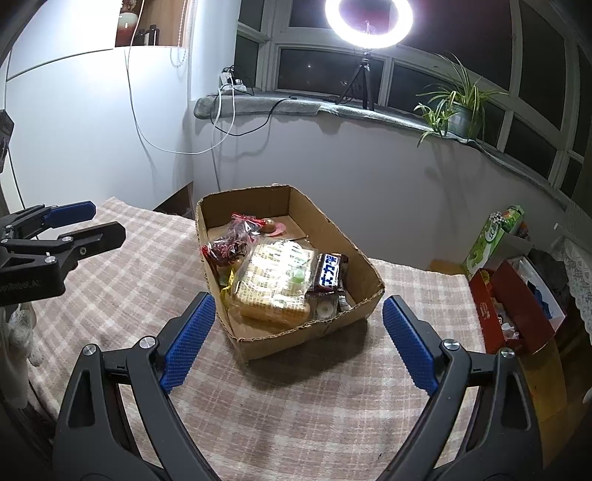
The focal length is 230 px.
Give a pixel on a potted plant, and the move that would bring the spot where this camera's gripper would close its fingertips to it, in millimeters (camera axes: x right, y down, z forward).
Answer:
(459, 107), offset (432, -373, 296)

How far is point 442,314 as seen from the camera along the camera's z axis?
0.856 feet

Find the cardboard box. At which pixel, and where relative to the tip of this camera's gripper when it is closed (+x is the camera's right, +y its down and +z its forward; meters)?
[327,232], offset (0.040, -0.039, 0.188)

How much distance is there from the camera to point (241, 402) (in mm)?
165

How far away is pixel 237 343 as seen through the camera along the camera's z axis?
0.523 ft

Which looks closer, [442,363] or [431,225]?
[442,363]

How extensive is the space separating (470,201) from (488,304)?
332 mm

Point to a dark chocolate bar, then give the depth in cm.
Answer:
(329,272), 24.2 cm

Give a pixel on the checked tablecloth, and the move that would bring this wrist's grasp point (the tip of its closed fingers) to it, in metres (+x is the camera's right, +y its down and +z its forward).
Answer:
[129,281], offset (-0.240, 0.031, 0.127)

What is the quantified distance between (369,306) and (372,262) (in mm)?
138

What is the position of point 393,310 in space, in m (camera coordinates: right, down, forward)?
(0.047, 0.038, 0.101)

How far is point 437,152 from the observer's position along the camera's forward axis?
538mm

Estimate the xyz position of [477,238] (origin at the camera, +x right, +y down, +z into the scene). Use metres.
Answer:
(0.649, 0.016, 0.633)

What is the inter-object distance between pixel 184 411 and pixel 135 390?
0.163 metres

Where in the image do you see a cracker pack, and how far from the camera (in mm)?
(278, 281), 241 mm

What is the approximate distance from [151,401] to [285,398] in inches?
6.75

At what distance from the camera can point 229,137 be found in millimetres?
674

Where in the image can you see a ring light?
(367, 22)

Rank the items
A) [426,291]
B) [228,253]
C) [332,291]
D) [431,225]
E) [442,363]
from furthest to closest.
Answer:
[431,225] → [426,291] → [228,253] → [332,291] → [442,363]

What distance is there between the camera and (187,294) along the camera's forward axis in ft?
0.851

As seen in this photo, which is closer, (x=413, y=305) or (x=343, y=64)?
(x=413, y=305)

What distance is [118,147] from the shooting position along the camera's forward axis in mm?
420

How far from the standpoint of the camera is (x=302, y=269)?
26.6 centimetres
